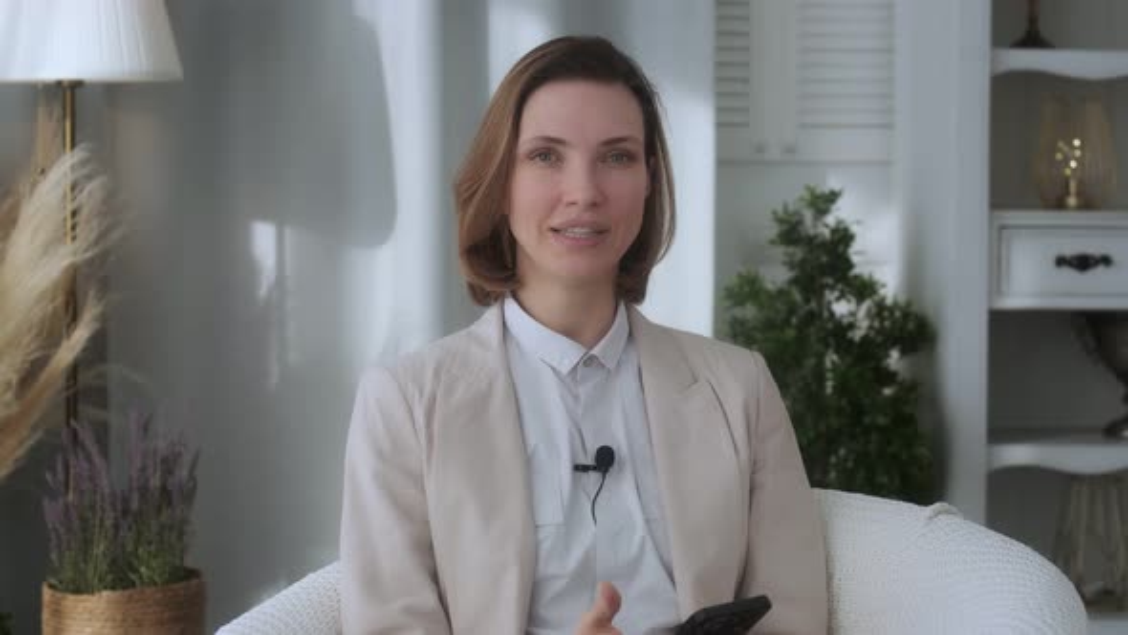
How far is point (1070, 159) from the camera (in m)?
3.328
